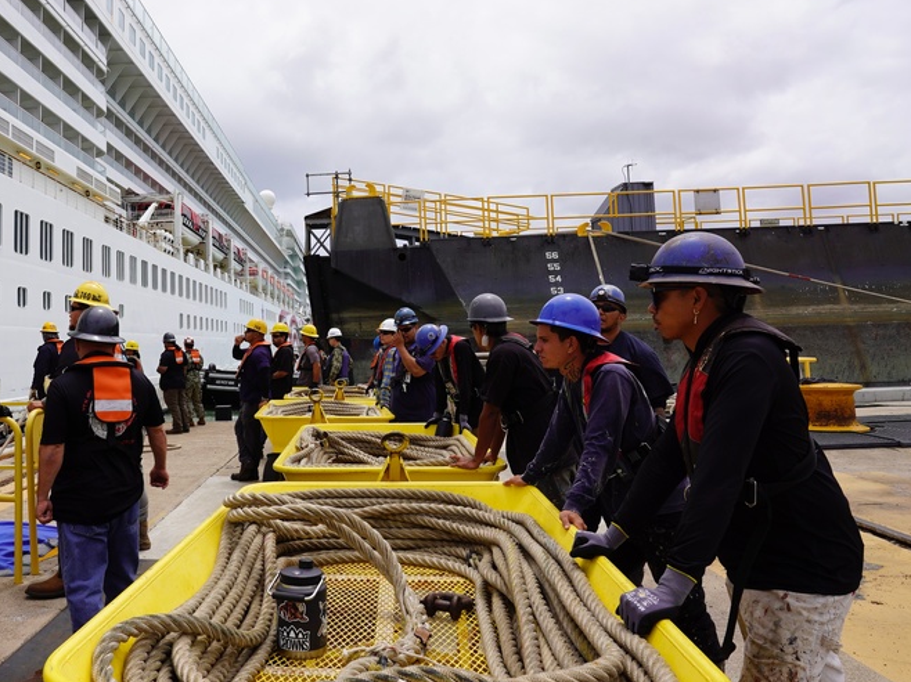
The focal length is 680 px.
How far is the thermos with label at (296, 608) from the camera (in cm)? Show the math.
Edges: (301, 557), (301, 659)
Real span ≈ 27.8 cm
Span in pixels = 659 − 557 = 102 px
Distance = focal length × real span ÷ span in pixels = 680 × 27.8 ÷ 102 = 185.3 cm
